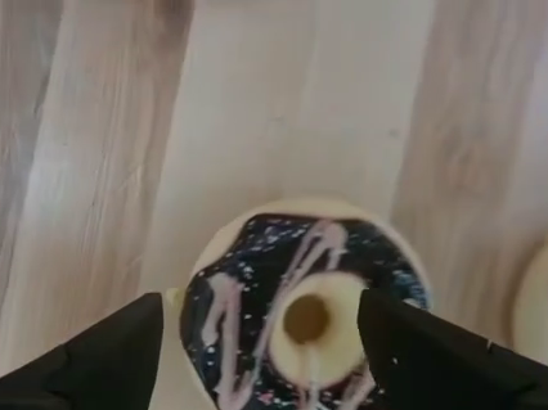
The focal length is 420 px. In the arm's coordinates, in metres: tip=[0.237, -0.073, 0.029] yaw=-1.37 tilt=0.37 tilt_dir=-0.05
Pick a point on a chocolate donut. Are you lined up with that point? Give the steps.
Chocolate donut: at (300, 261)
Spot straight below the gripper: (257, 300)
Gap right in the picture ≈ 0.014 m
Gap up in the picture ≈ 0.012 m
Picture right, in the arm's axes = (cos(yaw), sin(yaw)) = (cos(-1.37), sin(-1.37)) = (0.199, -0.980)
Picture up, in the arm's axes = (-sin(yaw), cos(yaw)) = (0.980, 0.199)
Move = gap right × picture right + gap up × picture up = 0.014 × (0.199, -0.980) + 0.012 × (0.980, 0.199) = (0.015, -0.011) m
Goal = tip + move = (0.237, -0.073) + (0.015, -0.011) = (0.252, -0.084) m
Length of the move = √(0.015² + (-0.011)²) = 0.019 m
Lined up (within 0.02 m)? 0.019 < 0.02, so yes
